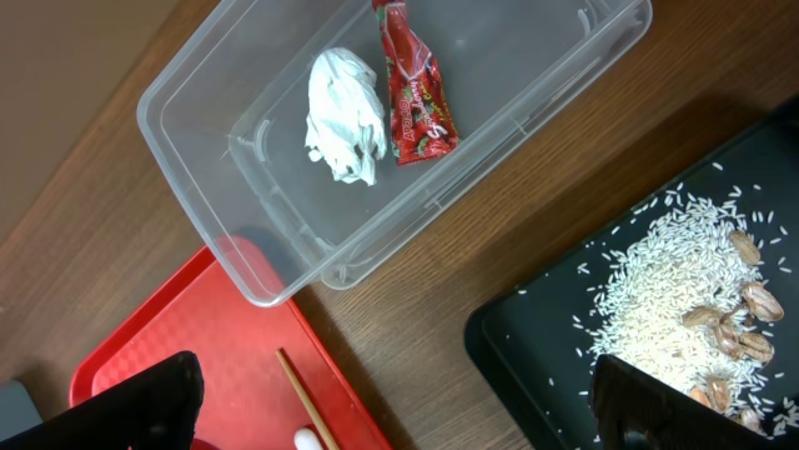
the white tissue at pixel x=345, y=111, width
(in millimetres) A rough figure will do.

60

How far does the camera sit from the red wrapper at pixel x=422, y=126, in millimetres? A rough figure will do.

307

How far off is the white tissue at pixel x=345, y=111 from whoever took this picture, in millimetres? A rough figure will do.

317

From end to end, how long is the white tissue at pixel x=345, y=111, in millimetres? A rough figure will do.

103

